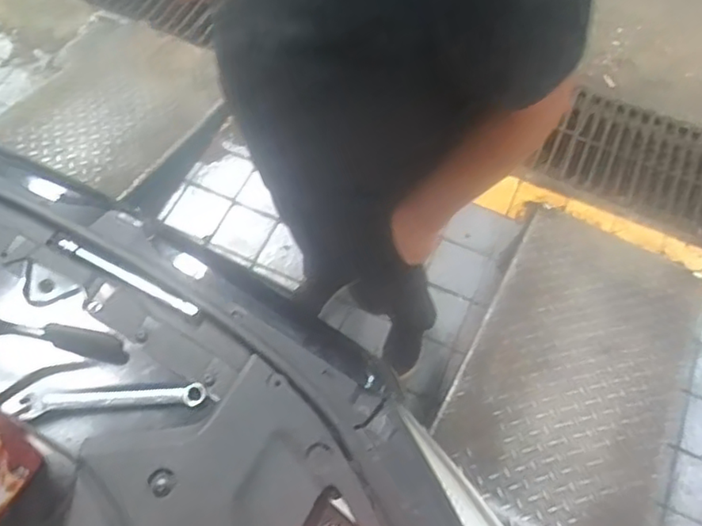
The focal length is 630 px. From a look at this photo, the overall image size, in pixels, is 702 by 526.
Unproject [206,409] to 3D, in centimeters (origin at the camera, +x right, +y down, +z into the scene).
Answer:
(-16.6, 16.8, 72.2)

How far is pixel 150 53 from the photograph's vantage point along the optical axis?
206.9 centimetres

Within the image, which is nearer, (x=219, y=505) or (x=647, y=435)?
(x=219, y=505)

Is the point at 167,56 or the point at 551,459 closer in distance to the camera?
the point at 551,459

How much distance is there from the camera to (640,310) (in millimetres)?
1729

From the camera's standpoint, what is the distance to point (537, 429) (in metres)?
1.482

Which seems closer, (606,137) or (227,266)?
(227,266)

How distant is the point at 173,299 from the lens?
0.780 m

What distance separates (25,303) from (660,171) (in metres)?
2.049

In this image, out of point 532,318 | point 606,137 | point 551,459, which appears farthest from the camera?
point 606,137

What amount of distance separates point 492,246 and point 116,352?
1.301 metres

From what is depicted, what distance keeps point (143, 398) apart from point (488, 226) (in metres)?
1.331

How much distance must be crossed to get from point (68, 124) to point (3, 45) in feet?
1.902

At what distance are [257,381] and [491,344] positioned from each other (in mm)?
977

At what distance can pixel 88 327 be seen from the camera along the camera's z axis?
770 millimetres

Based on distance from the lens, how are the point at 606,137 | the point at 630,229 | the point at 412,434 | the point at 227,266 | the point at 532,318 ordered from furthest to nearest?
1. the point at 606,137
2. the point at 630,229
3. the point at 532,318
4. the point at 227,266
5. the point at 412,434

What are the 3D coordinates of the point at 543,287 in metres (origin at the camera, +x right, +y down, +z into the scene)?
(0.516, 0.067, 1.693)

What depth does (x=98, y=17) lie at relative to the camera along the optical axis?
235.4cm

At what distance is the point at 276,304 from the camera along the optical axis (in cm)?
84.2

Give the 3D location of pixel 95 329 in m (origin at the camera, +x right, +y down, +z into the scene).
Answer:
(-0.313, 0.082, 0.771)

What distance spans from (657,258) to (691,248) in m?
0.159

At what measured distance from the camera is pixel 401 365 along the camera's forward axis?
162.0 cm

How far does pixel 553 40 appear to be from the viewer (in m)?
0.570
